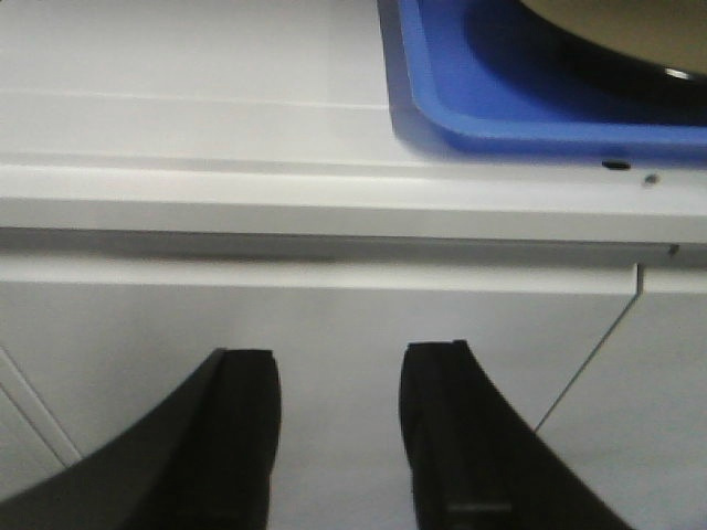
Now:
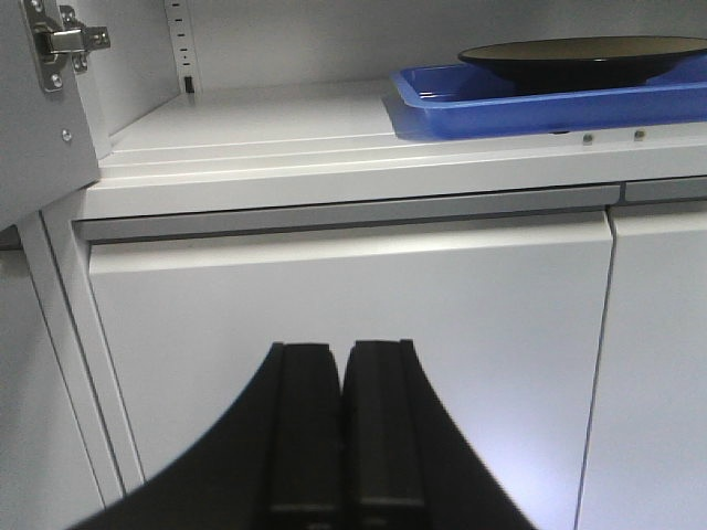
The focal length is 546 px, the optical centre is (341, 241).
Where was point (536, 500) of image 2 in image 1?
hidden
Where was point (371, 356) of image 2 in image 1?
on the gripper
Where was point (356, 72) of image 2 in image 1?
out of view
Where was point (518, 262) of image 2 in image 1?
[516, 307]
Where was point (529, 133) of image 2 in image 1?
[573, 158]
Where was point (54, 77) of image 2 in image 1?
out of view
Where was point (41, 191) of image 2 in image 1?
out of view
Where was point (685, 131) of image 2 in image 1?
out of view
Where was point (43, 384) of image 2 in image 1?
out of view
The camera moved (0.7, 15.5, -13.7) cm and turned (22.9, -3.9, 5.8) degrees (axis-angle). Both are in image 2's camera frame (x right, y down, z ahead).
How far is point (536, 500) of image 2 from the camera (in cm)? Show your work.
Same point in image 1: hidden, so can't triangulate
Estimated depth ≈ 57.8 cm
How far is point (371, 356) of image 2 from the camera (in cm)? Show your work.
Same point in image 1: it moves with the camera, so can't triangulate
Estimated depth ≈ 10.3 cm
